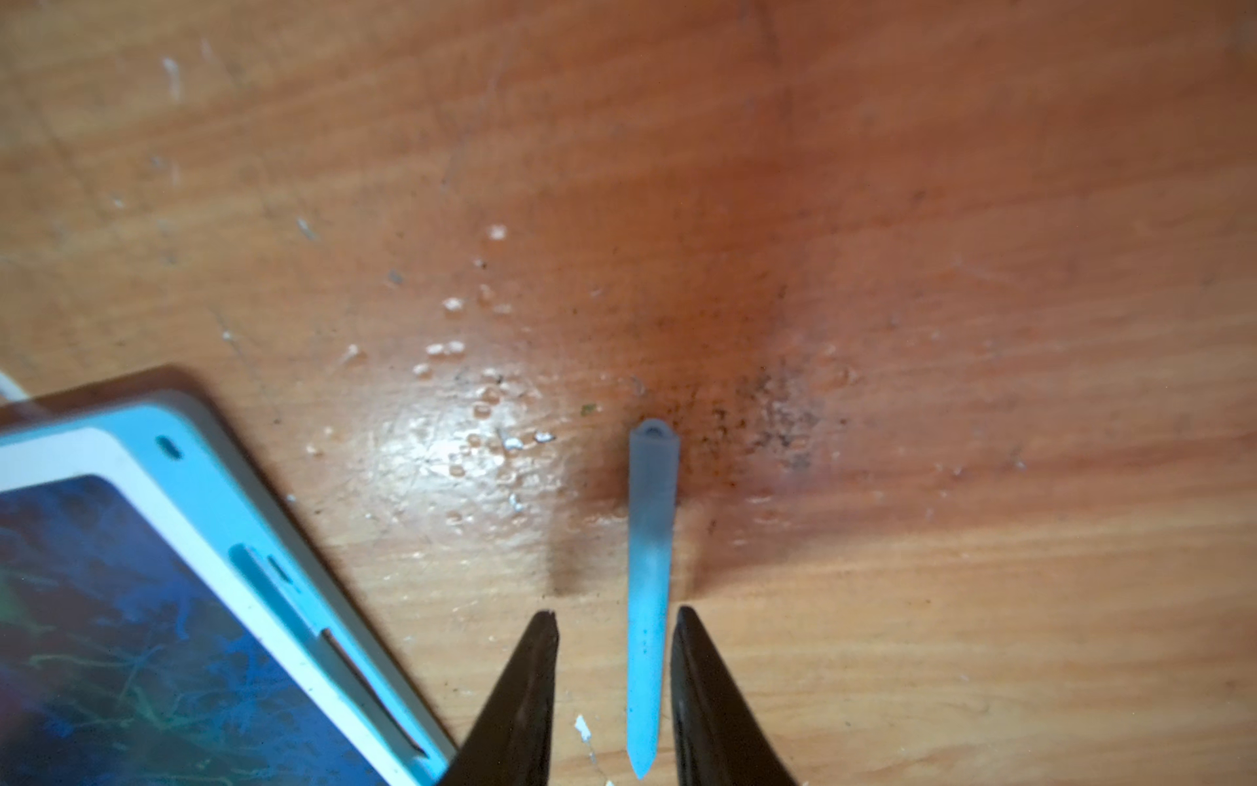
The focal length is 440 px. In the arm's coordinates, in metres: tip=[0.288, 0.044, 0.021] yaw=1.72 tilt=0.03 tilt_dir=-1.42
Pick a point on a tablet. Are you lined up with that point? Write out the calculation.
Tablet: at (194, 661)
Where the gripper would land: (621, 615)
Gap right in the image ≈ -0.111 m
Gap up in the image ≈ -0.025 m
Image right, in the arm's axes = (cos(yaw), sin(yaw)) = (cos(1.72), sin(1.72)) = (-0.149, 0.989)
Image up, in the arm's axes = (-sin(yaw), cos(yaw)) = (-0.989, -0.149)
Move = gap right × image right + gap up × image up = -0.111 × (-0.149, 0.989) + (-0.025) × (-0.989, -0.149) = (0.041, -0.106) m
Target = tip + move = (0.288, 0.044) + (0.041, -0.106) = (0.329, -0.062) m
Distance to move = √(0.041² + (-0.106)²) = 0.114 m
Lined up (within 0.02 m)? 0.114 ≥ 0.02, so no
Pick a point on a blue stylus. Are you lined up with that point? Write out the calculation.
Blue stylus: at (652, 440)
Where the gripper would land: (621, 615)
Gap right in the image ≈ 0.005 m
Gap up in the image ≈ 0.044 m
Image right, in the arm's axes = (cos(yaw), sin(yaw)) = (cos(1.72), sin(1.72)) = (-0.149, 0.989)
Image up, in the arm's axes = (-sin(yaw), cos(yaw)) = (-0.989, -0.149)
Move = gap right × image right + gap up × image up = 0.005 × (-0.149, 0.989) + 0.044 × (-0.989, -0.149) = (-0.044, -0.002) m
Target = tip + move = (0.288, 0.044) + (-0.044, -0.002) = (0.244, 0.042) m
Distance to move = √((-0.044)² + (-0.002)²) = 0.044 m
Lined up (within 0.02 m)? 0.044 ≥ 0.02, so no
